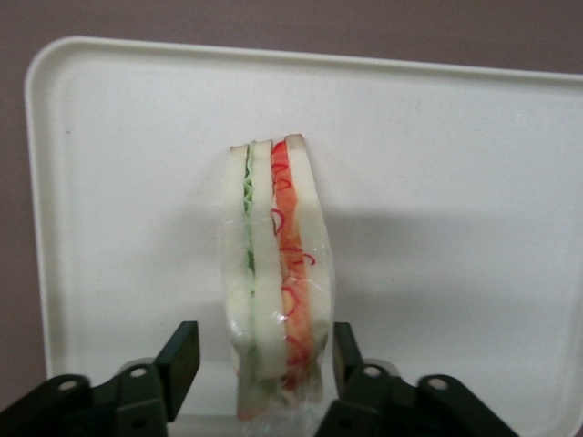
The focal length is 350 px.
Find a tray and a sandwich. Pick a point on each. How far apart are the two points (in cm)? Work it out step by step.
Tray: pixel (455, 182), depth ≈ 23.0 cm
Sandwich: pixel (274, 264), depth ≈ 15.2 cm
Gap in the image plane ≈ 12.2 cm
Depth gap = 23.0 - 15.2 = 7.8 cm
Total distance = √(gap in the image plane² + depth gap²) = √(12.2² + 7.8²) = 14.5 cm
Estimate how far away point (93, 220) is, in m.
0.226
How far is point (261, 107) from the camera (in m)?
0.216
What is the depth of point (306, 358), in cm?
14.3
